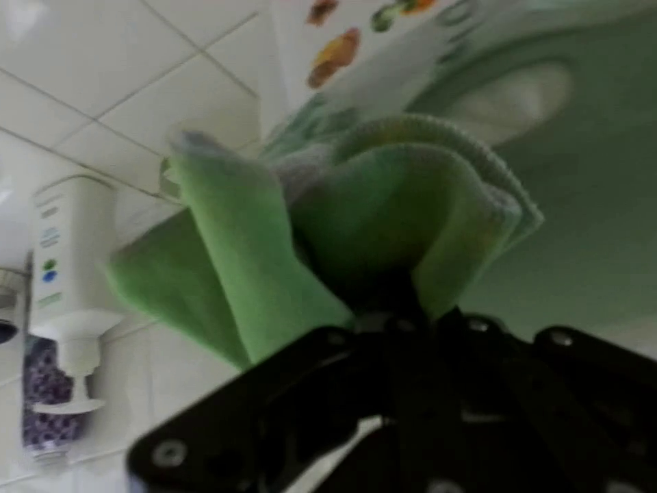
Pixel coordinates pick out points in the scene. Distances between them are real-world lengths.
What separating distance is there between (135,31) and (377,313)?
0.914 feet

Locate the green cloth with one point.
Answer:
(358, 206)

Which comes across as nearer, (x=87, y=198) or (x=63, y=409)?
(x=63, y=409)

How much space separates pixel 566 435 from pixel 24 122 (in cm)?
42.2

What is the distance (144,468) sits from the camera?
0.080 meters

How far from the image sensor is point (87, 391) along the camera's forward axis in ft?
1.349

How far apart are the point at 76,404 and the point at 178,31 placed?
0.965 feet

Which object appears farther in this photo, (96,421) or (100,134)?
(96,421)

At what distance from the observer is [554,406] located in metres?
0.091

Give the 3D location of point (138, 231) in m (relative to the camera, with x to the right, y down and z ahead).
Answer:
(-0.209, -0.016, 0.550)

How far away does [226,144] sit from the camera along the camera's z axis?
1.482ft

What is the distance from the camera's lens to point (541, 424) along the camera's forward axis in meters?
0.086

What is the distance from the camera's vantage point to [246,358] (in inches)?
6.10

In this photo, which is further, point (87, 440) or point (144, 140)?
point (87, 440)

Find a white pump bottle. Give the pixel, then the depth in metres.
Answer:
[74,267], 0.417 metres

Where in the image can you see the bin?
(611, 185)

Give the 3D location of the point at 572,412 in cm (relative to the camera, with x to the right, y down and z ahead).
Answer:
(4.3, 2.9, 8.9)

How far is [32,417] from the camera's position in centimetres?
48.0

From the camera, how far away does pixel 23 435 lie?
0.483m
